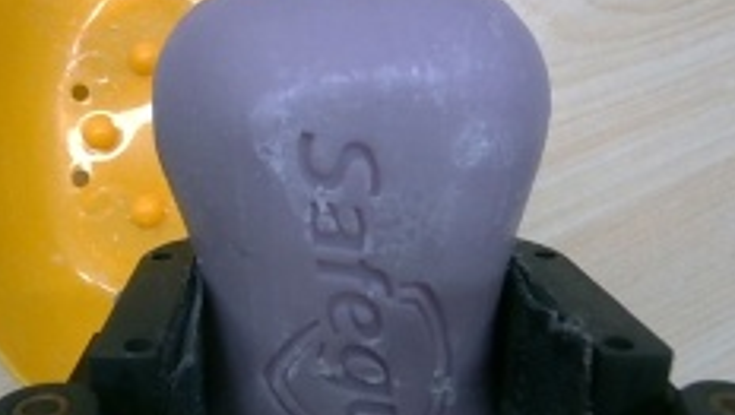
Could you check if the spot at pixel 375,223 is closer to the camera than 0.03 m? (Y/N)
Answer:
N.
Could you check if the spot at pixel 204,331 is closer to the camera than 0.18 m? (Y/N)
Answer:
Y.
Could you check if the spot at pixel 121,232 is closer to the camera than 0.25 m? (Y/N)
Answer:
Y.
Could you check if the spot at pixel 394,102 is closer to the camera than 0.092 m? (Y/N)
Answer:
Y.
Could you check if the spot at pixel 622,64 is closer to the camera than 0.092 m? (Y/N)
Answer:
N.
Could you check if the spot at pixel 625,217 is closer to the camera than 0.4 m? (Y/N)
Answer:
Y.
